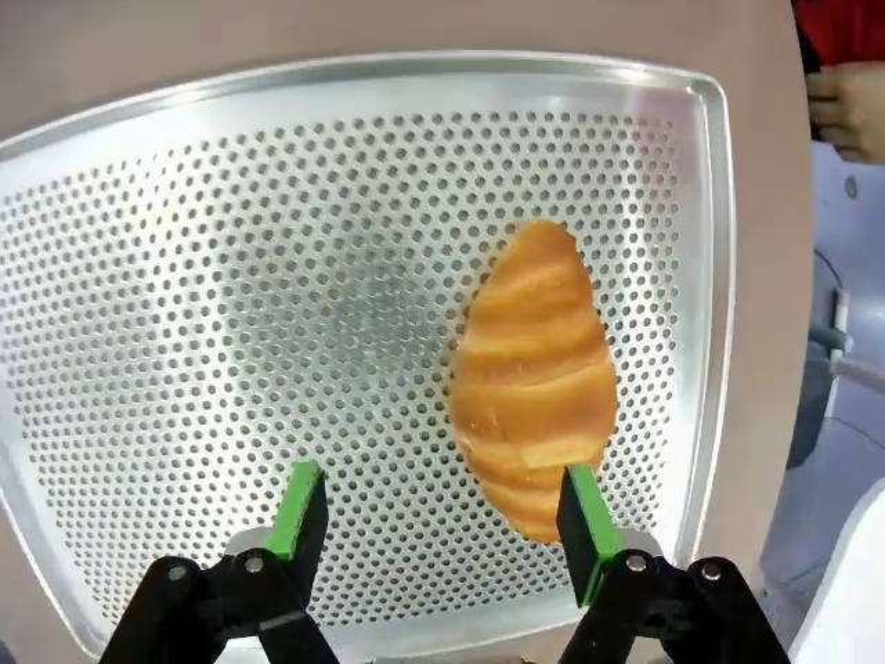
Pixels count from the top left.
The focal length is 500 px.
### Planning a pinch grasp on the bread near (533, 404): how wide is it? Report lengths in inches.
2.6

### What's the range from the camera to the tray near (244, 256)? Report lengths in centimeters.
20.0

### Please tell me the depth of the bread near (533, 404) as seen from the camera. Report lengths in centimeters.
18.4

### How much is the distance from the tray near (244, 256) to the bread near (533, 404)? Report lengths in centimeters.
13.3

